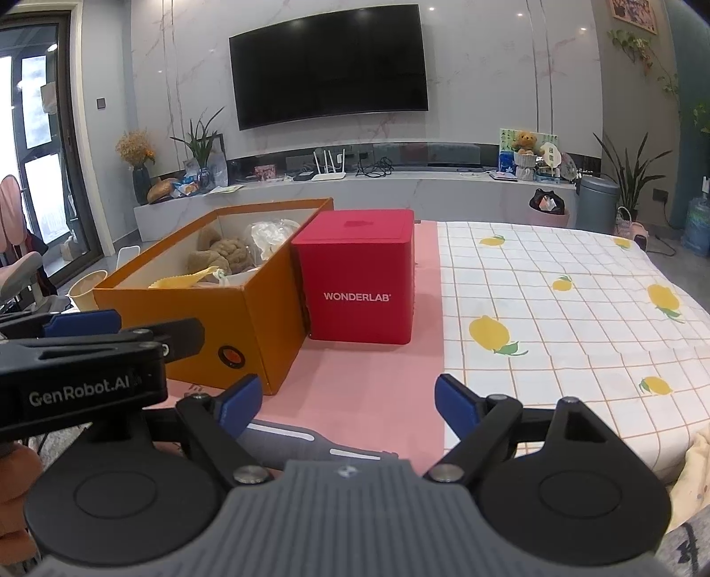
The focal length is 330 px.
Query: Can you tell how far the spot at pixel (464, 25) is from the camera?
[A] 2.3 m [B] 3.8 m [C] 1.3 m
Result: C
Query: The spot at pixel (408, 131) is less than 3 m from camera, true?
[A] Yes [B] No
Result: A
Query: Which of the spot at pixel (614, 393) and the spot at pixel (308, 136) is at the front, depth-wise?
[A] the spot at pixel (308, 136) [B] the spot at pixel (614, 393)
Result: B
